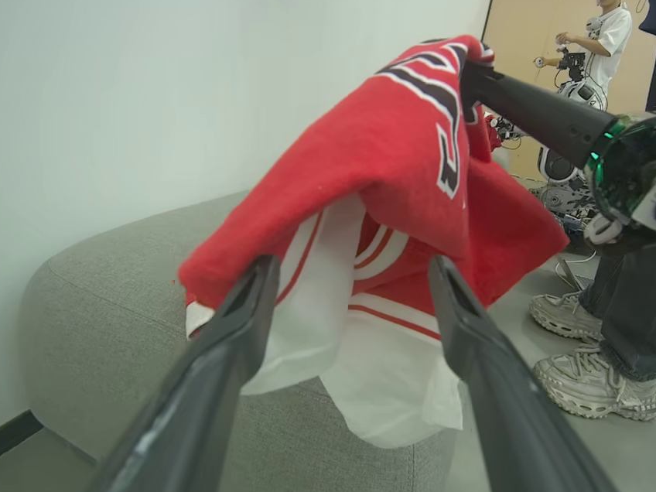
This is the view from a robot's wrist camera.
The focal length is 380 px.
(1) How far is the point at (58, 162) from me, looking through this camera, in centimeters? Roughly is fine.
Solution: 53 cm
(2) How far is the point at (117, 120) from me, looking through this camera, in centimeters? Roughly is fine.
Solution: 58 cm
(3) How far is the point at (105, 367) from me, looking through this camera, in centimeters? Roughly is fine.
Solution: 41 cm
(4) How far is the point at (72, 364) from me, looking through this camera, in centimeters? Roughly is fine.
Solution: 44 cm
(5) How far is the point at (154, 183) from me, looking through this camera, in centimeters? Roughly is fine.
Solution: 68 cm
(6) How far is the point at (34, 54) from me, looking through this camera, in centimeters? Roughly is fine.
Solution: 46 cm
